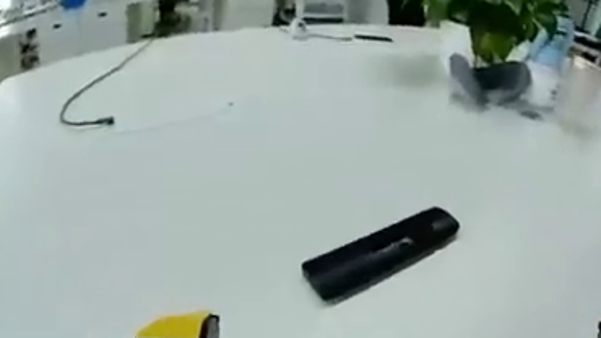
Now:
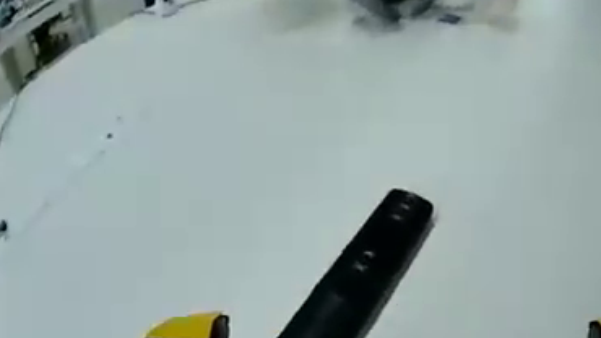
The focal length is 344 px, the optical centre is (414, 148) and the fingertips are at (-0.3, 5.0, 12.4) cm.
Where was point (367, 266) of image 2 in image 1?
[400, 247]
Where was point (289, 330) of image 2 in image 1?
[324, 258]
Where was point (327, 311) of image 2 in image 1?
[358, 258]
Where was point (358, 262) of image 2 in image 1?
[395, 243]
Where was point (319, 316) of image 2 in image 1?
[351, 258]
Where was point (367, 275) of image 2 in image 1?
[397, 248]
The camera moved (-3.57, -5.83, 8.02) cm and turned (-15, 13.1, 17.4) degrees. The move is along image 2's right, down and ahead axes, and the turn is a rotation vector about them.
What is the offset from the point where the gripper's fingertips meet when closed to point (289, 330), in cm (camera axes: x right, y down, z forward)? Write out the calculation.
Match in image 1: (324, 258)
Lens distortion: too large to triangulate
Depth by eye: about 17.3 cm
Right of the camera: about -7.4 cm
Down from the camera: about 10.7 cm
Offset = (right, down, depth) - fingertips = (-7.4, 10.7, 17.3) - (-0.3, 5.0, 12.4) = (-7.1, 5.7, 4.9) cm
Between the fingers? no
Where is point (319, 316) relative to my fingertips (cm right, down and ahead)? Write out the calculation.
Match in image 1: (351, 258)
Lens distortion: too large to triangulate
Depth by eye: about 18.1 cm
Right of the camera: about -5.7 cm
Down from the camera: about 9.9 cm
Offset = (right, down, depth) - fingertips = (-5.7, 9.9, 18.1) - (-0.3, 5.0, 12.4) = (-5.4, 4.9, 5.7) cm
Between the fingers? no
